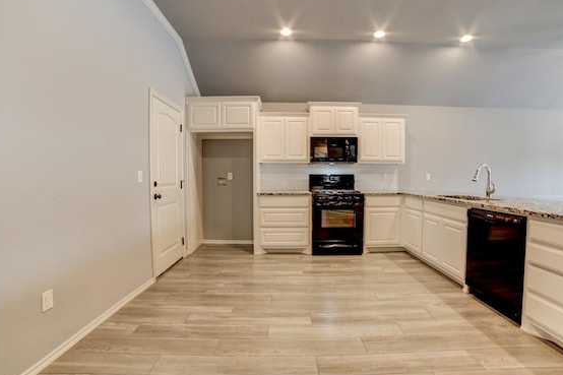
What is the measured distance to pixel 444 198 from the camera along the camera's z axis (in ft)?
8.80

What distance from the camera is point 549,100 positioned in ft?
13.3

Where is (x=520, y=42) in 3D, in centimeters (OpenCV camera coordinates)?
(333, -201, 318)

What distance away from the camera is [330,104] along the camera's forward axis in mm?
3776

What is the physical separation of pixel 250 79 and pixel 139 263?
2933 millimetres

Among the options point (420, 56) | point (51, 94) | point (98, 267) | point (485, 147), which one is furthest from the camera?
point (485, 147)

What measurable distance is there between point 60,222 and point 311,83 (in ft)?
11.5

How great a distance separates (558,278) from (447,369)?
97 centimetres

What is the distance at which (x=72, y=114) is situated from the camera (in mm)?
1838

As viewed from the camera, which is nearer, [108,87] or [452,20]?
[108,87]

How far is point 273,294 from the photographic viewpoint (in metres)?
2.47

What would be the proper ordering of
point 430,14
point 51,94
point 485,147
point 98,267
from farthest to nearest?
point 485,147
point 430,14
point 98,267
point 51,94

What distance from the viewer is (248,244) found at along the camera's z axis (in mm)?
4261

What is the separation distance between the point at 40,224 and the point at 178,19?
8.59 feet

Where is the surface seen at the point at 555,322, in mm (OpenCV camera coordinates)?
(1832, 902, 1539)

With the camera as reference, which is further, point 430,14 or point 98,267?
point 430,14

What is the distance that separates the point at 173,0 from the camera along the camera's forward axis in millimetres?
2667

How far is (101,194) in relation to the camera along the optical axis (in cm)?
211

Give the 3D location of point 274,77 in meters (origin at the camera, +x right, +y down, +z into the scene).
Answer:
(-0.09, -1.72, 3.84)

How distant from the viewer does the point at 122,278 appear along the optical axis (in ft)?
7.75

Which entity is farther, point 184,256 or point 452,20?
point 184,256

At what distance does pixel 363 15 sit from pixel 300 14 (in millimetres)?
736

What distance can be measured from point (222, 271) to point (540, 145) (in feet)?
19.5
